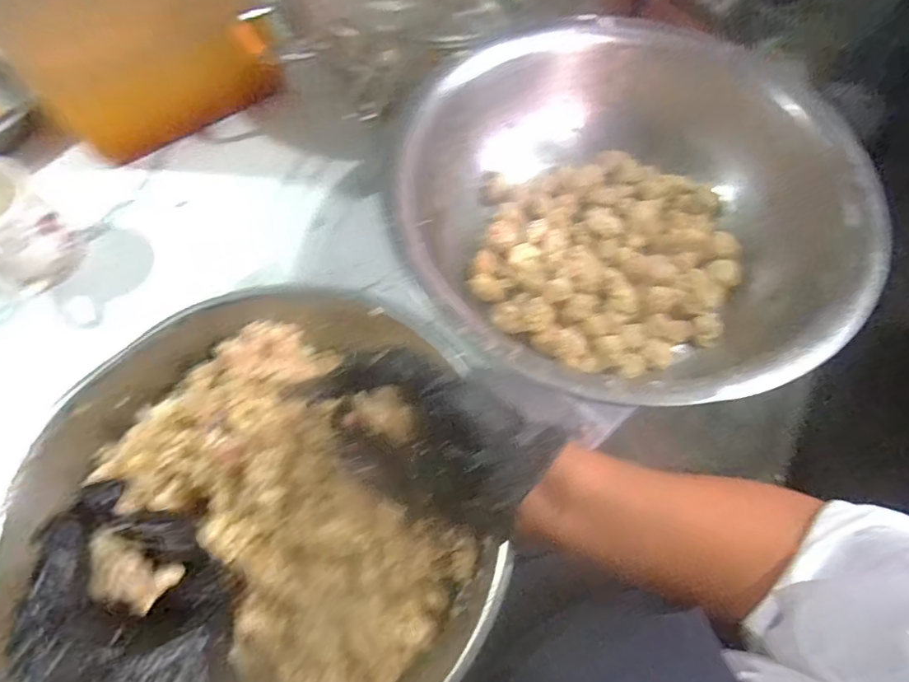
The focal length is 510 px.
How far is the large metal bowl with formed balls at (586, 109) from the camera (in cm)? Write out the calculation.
Opposite edges: (388, 210), (888, 210)
Actual size: about 46.4 cm
Apparent size = 888 - 388 = 500 px
Depth = focal length * actual size / apparent size = 510 * 46.4 / 500 = 47.3 cm
